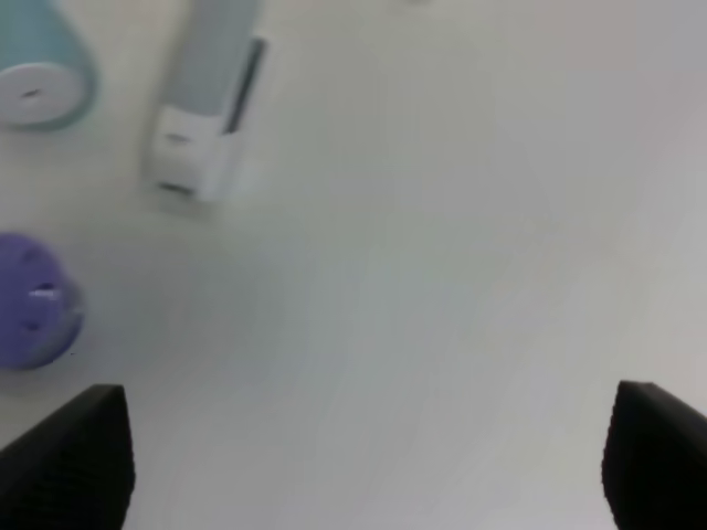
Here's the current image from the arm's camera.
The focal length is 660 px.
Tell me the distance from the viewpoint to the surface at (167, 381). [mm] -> Close to 407 millimetres.
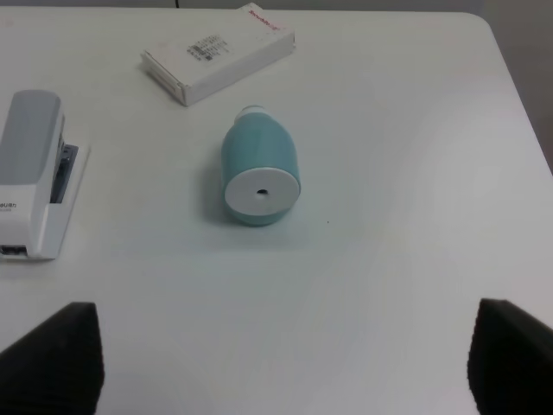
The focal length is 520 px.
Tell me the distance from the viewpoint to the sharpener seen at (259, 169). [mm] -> Close to 383 millimetres.
